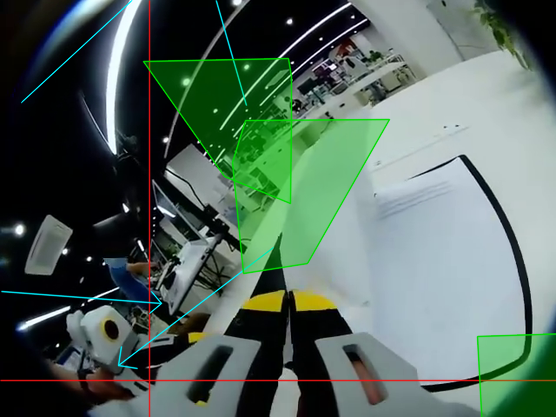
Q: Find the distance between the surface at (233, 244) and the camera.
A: Roughly 68.4cm.
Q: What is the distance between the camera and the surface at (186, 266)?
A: The surface at (186, 266) sits about 55.4cm away.
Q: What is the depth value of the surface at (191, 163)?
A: About 428.2cm from the camera.
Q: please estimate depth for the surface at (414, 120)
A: Depth: 37.7cm.
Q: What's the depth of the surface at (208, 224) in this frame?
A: Its depth is about 63.1cm.
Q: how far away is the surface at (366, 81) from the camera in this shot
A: Depth: 172.7cm.
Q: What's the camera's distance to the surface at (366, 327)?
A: Its depth is about 16.0cm.
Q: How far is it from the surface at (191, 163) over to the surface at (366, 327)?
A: I get 505.4cm.
